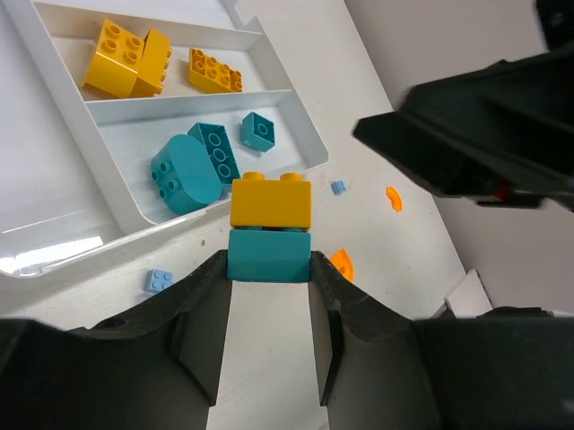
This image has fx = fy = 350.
Work out how far the spot at <216, 305> is from the camera's viewpoint.
[1] 11.3 cm
[2] 6.1 cm
[3] 20.9 cm
[4] 3.3 cm
1

Work out how far the spot at <221, 83> is from the camera's viewpoint.
[1] 77.0 cm
[2] 161.8 cm
[3] 17.4 cm
[4] 36.6 cm
4

Work out how far the spot at <239, 151> is from the camera's viewpoint.
[1] 37.8 cm
[2] 18.4 cm
1

Work out how far the spot at <423, 196> is from the camera's viewpoint.
[1] 69.6 cm
[2] 150.5 cm
[3] 704.5 cm
[4] 325.6 cm
1

Work out how far the spot at <388, 132> is from the camera's viewpoint.
[1] 39.3 cm
[2] 22.6 cm
2

